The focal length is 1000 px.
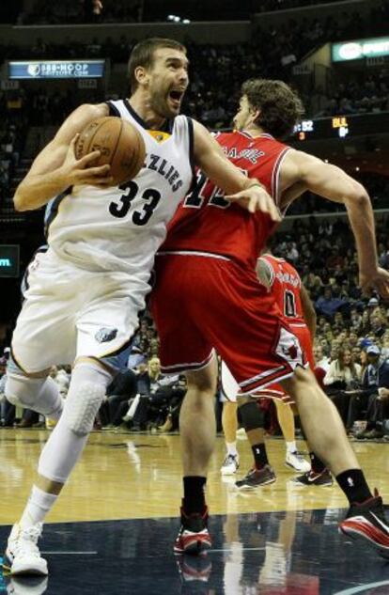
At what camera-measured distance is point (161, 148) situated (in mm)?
3672

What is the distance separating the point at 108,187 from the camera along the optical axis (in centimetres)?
344

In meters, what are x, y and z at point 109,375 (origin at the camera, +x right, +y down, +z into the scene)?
(-0.29, 0.27, 3.43)

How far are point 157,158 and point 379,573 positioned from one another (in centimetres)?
164

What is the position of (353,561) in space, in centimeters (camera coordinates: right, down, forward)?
(56, 93, 352)

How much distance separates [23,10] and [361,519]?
32280 millimetres

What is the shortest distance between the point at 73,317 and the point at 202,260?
63cm

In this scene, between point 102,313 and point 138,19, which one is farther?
point 138,19

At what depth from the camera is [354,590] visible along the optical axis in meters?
2.98

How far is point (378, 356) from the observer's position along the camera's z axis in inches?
484

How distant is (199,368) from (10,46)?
2953cm

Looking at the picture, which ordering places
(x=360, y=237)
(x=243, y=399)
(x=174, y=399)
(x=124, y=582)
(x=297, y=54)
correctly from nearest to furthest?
(x=124, y=582)
(x=360, y=237)
(x=243, y=399)
(x=174, y=399)
(x=297, y=54)

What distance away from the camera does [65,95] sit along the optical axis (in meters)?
31.2

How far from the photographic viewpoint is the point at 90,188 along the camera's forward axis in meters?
3.59

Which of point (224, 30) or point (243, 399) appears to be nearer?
point (243, 399)

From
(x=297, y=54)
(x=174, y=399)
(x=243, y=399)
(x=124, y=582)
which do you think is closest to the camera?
(x=124, y=582)

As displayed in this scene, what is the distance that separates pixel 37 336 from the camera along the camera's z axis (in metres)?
3.54

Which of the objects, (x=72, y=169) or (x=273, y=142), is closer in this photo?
(x=72, y=169)

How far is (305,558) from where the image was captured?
3.56 meters

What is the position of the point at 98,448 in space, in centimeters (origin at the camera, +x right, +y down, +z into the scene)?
(-102, 160, 1057)

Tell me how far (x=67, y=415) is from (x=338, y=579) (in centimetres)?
103

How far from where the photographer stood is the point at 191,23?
102 ft

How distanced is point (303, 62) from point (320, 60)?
0.68m
